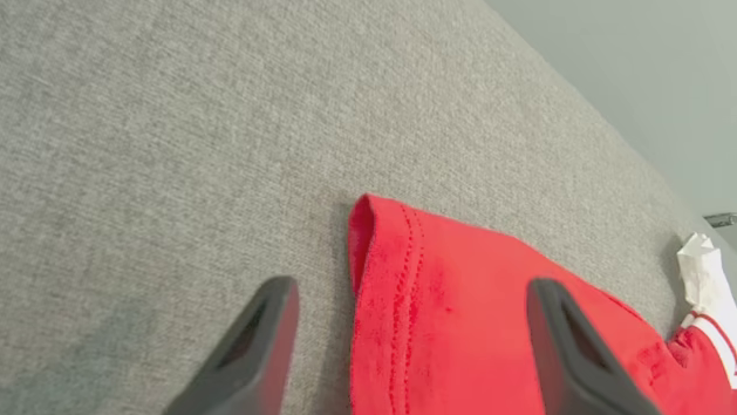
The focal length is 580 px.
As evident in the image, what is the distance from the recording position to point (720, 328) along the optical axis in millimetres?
341

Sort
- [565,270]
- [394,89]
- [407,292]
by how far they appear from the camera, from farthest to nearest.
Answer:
[565,270] > [394,89] > [407,292]

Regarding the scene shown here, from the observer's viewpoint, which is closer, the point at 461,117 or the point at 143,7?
the point at 143,7

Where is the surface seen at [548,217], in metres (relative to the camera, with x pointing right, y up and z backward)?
(0.080, -0.004, -0.250)

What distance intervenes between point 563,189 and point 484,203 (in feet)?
0.229

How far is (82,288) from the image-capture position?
0.384ft

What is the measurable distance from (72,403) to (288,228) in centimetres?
6.6

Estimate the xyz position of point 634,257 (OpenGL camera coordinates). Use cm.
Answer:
(14.7, -2.7, -30.9)

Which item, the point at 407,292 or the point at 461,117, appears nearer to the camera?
the point at 407,292

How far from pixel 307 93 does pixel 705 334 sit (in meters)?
0.292

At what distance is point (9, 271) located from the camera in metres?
0.110

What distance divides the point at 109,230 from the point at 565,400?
0.097 m

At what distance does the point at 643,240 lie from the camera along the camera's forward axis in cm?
32.5

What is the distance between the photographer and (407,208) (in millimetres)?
177

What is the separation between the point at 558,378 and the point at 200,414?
5.0 centimetres

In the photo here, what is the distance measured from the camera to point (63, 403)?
110 millimetres

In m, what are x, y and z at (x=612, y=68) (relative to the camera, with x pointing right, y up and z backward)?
(0.284, 0.161, -0.670)

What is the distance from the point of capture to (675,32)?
23.92 inches

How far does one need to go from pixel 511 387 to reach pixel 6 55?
0.559 feet

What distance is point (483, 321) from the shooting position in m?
0.187

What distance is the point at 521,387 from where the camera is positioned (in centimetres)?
19.7

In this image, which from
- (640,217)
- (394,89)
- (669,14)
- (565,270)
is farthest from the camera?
(669,14)

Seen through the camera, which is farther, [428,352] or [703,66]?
[703,66]
